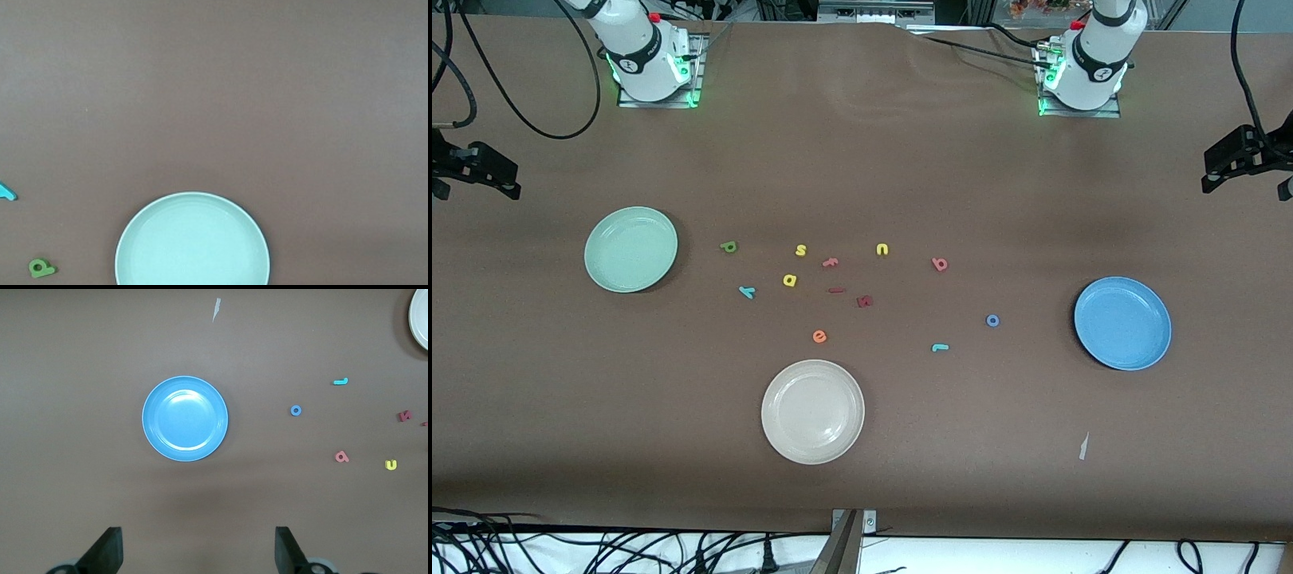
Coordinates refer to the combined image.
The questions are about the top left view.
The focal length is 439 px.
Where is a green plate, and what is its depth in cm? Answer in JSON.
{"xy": [192, 266], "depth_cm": 58.3}
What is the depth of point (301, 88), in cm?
55.1
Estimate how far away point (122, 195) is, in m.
0.571
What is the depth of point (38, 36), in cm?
53.7
